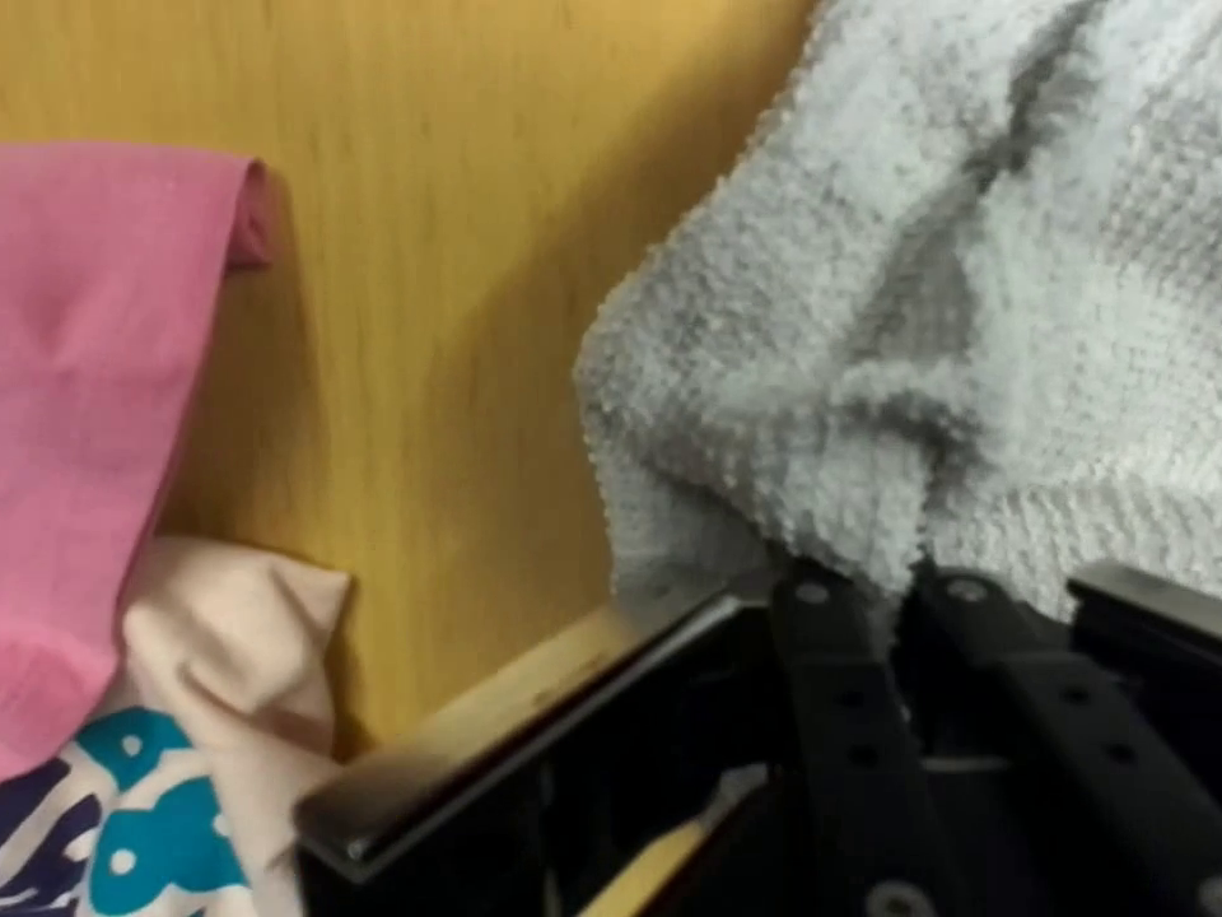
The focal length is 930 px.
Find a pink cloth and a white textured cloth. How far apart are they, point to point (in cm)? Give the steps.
Pink cloth: pixel (50, 250), depth ≈ 16.9 cm
White textured cloth: pixel (1034, 195), depth ≈ 13.7 cm
Gap across the image ≈ 16.6 cm
Depth gap = 16.9 − 13.7 = 3.2 cm
Distance = √(gap across the image² + depth gap²) = √(16.6² + 3.2²) = 16.9 cm
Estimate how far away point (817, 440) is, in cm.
13.3
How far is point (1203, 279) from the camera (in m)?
0.150
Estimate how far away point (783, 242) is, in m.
0.138
